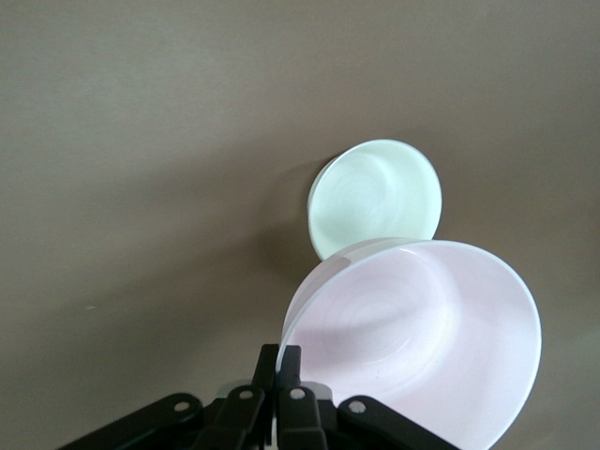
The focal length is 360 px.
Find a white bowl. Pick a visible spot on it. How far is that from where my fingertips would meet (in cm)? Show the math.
Where the fingertips would meet: pixel (280, 366), depth ≈ 16.4 cm
White bowl: pixel (378, 191), depth ≈ 34.1 cm
Forward = object depth − fingertip depth = 34.1 − 16.4 = 17.7 cm
Right of the fingertips ≈ 8.1 cm
Down from the fingertips ≈ -9.7 cm
Distance = √(forward² + right² + down²) = √(17.7² + 8.1² + (-9.7)²) = 21.7 cm
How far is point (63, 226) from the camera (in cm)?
28.4
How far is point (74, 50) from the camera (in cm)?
25.6
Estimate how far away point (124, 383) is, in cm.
33.2
